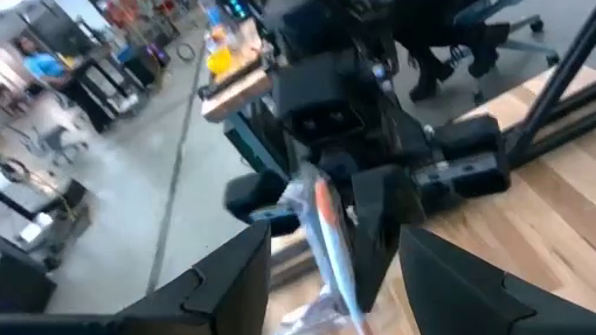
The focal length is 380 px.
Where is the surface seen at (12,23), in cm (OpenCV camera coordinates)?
(-335.9, -168.9, 451.9)

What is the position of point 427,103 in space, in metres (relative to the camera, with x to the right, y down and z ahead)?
(0.749, -0.371, 2.191)

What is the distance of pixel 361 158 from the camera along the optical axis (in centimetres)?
25.4

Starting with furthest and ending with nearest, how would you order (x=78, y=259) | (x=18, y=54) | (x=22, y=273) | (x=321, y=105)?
(x=18, y=54) > (x=78, y=259) > (x=22, y=273) > (x=321, y=105)

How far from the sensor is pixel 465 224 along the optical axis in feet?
1.908

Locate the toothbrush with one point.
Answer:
(325, 230)

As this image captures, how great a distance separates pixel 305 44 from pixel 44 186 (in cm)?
452.9

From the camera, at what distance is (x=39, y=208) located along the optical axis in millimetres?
3809

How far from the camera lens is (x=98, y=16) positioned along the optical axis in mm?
4973

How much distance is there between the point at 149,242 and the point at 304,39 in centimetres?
285.1

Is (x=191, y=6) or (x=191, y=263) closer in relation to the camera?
(x=191, y=263)

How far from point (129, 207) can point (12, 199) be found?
1308mm

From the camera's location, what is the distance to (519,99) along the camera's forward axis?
69.8 centimetres

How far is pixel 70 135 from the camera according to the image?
5187 mm

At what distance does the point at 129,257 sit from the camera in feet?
9.229

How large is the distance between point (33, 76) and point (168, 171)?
2746mm

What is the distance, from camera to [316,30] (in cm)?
26.0

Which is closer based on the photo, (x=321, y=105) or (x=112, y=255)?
(x=321, y=105)
